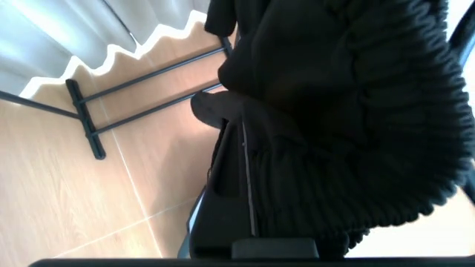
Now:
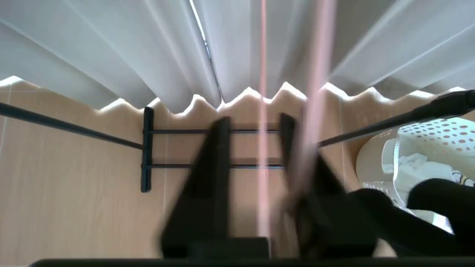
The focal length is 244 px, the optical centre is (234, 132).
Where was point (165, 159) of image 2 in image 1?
[107, 121]
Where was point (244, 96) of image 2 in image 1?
[160, 37]
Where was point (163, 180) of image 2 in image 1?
[114, 140]
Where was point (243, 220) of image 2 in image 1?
[202, 146]
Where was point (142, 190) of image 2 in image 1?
[98, 158]
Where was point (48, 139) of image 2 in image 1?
out of view
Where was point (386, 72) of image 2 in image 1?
out of view
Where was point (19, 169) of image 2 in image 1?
out of view
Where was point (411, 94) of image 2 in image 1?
out of view
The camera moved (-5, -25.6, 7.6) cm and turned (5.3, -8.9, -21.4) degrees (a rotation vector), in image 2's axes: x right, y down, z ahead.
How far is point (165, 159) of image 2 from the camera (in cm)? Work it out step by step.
In image 1: (107, 121)
Lens distortion: small
With the camera's turn undone = (107, 121) rotated by (-5.3, 8.9, 21.4) degrees = (159, 107)
Disparity in y = 107 - 159 = -52 px
Pixels from centre = 107 - 132 = -25 px
Depth = (focal length * move down - pixels from centre * move ahead) / disparity = (244 * (-25.6) - (-25) * 7.6) / (-52) = (-6246.4 - (-190)) / (-52) = -6056.4 / (-52) = 116.5 cm
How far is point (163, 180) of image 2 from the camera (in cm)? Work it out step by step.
In image 1: (114, 140)
Lens distortion: small
With the camera's turn undone = (114, 140) rotated by (-5.3, 8.9, 21.4) degrees = (158, 126)
Disparity in y = 126 - 180 = -54 px
Pixels from centre = 126 - 132 = -6 px
Depth = (focal length * move down - pixels from centre * move ahead) / disparity = (244 * (-25.6) - (-6) * 7.6) / (-54) = (-6246.4 - (-45.6)) / (-54) = -6200.8 / (-54) = 114.8 cm
